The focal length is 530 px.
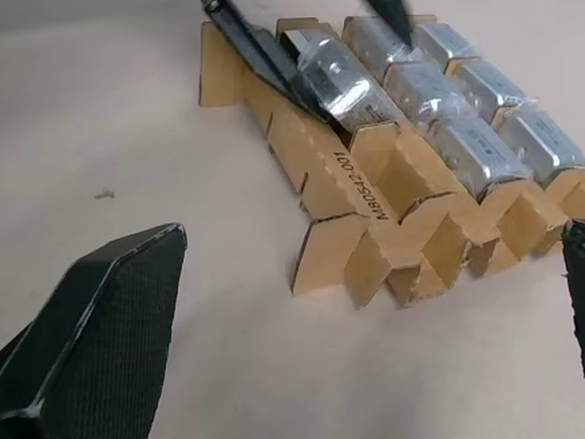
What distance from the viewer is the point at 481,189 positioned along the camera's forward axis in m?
0.239

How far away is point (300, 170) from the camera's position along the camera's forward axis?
255 mm

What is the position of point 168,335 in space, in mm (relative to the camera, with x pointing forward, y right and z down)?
(95, -22, 20)

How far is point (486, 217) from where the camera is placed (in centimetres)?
23.4

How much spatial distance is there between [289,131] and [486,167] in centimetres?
9.5

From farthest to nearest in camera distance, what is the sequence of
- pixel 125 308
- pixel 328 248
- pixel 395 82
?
pixel 395 82, pixel 328 248, pixel 125 308

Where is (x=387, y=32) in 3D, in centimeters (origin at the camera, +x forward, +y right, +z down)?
(30.7, 5.6, -11.0)

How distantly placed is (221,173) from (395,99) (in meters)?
0.099

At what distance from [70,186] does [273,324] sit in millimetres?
113

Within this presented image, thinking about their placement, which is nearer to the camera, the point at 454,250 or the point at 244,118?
the point at 454,250

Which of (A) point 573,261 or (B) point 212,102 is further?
(B) point 212,102

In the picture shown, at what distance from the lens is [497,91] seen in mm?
288

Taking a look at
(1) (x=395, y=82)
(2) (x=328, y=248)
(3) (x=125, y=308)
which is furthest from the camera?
(1) (x=395, y=82)

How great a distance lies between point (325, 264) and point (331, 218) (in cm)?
2.6

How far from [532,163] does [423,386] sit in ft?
0.434

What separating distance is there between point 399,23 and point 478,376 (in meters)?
0.168

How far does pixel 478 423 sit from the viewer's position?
7.96 inches

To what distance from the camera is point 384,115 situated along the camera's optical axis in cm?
25.6

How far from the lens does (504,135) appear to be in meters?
0.278

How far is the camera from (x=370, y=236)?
212mm

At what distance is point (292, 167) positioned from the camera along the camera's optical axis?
10.32 inches

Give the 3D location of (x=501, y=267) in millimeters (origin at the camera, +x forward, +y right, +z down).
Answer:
(260, 104, 23)

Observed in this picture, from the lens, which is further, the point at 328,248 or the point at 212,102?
the point at 212,102
